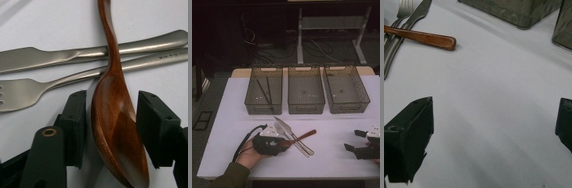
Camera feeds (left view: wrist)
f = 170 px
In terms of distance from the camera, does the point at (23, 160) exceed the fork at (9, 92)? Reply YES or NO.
NO.
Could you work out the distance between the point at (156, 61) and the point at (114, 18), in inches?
Roughly 2.4 inches.
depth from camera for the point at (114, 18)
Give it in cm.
Roughly 16.5 centimetres.
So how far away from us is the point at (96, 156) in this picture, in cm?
Roughly 10.2 centimetres.
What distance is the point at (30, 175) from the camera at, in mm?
Roughly 47 millimetres.
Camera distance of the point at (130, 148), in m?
Roughly 0.085 metres.
